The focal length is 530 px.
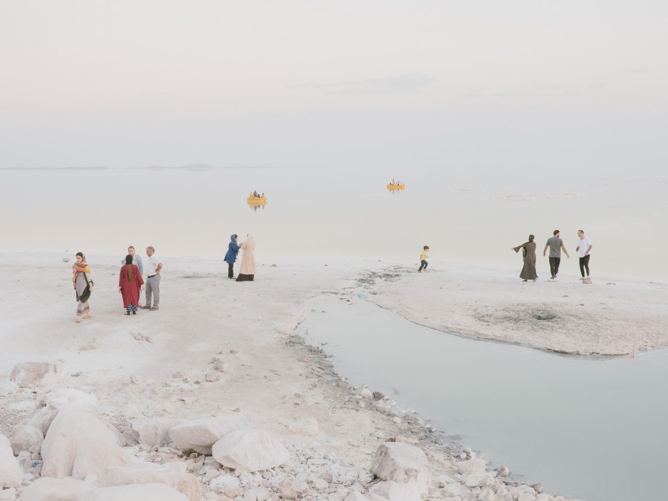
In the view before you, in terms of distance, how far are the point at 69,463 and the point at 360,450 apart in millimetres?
3358

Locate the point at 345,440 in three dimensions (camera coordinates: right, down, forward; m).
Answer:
(0.15, 2.54, 7.05)

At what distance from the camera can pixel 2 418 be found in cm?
707

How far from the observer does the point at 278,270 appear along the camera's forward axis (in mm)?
19672

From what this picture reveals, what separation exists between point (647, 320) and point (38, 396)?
41.9ft

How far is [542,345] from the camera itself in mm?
11359

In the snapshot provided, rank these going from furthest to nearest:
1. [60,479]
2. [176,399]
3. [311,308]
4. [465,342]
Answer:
[311,308] → [465,342] → [176,399] → [60,479]

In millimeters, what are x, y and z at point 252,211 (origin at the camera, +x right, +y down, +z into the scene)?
(-8475, -4009, 54656)

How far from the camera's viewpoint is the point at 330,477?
5.90 meters

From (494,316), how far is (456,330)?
4.25 ft

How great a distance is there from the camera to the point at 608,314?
13.0 m

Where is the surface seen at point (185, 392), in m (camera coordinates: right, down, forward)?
(-2.37, 2.27, 8.41)

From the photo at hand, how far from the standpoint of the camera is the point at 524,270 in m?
17.2

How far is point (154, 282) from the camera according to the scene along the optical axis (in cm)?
1281

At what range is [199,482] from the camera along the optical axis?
5523mm

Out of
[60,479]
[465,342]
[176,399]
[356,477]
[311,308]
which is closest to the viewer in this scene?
[60,479]

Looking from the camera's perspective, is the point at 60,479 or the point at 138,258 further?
the point at 138,258

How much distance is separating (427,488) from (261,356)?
5.26m

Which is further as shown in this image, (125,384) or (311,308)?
(311,308)

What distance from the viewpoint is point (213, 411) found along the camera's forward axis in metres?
7.79

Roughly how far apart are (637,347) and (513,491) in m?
6.83

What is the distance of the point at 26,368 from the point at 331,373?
5.05 m

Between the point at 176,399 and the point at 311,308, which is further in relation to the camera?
the point at 311,308
